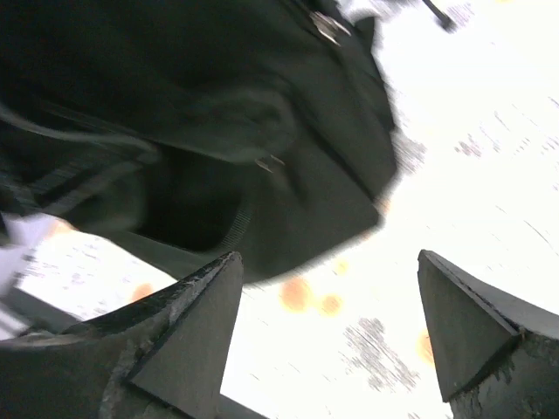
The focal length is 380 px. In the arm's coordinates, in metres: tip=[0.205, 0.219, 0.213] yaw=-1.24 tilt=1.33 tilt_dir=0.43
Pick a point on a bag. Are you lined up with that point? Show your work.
Bag: at (176, 122)
Where the gripper would land if it went straight down: (422, 330)
Gap right in the image ≈ -0.127 m
Gap up in the image ≈ 0.124 m
Image right, in the arm's axes = (cos(yaw), sin(yaw)) = (cos(-1.24), sin(-1.24)) = (0.325, -0.946)
Image up, in the arm's axes = (-sin(yaw), cos(yaw)) = (0.946, 0.325)
Move = gap right × image right + gap up × image up = -0.127 × (0.325, -0.946) + 0.124 × (0.946, 0.325) = (0.076, 0.160) m
New position = tip + move = (0.205, 0.219) + (0.076, 0.160) = (0.281, 0.379) m
Distance to move = √(0.076² + 0.160²) = 0.177 m
Lined up (within 0.02 m)? 0.177 ≥ 0.02, so no
